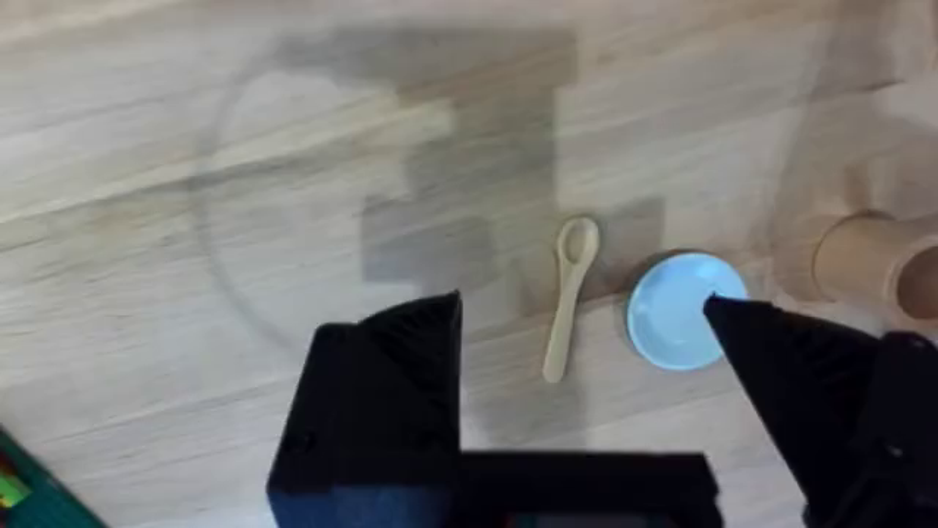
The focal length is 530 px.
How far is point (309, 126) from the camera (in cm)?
31.2
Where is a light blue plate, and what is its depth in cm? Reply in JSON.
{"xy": [682, 311], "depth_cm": 35.0}
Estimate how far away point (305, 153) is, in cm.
31.5
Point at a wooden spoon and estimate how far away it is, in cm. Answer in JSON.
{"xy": [567, 298], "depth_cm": 34.0}
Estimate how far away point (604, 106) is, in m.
0.321
